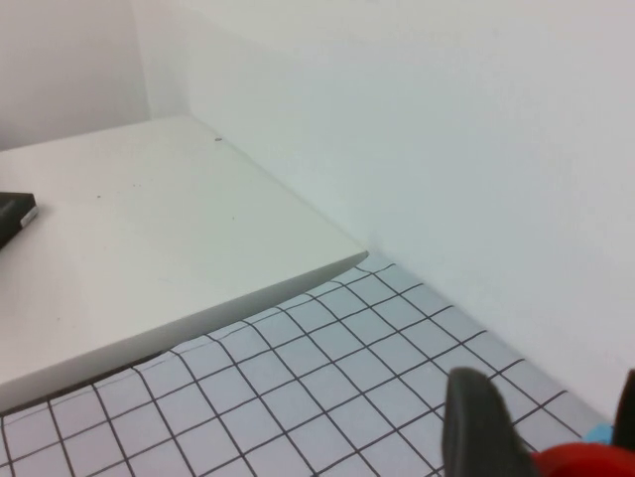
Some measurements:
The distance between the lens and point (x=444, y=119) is 21 in.
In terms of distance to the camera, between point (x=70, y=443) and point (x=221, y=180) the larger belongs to point (x=221, y=180).
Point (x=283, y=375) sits 22 in from the camera.
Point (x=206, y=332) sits 26 in from the camera.
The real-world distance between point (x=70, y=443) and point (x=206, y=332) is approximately 8 in.
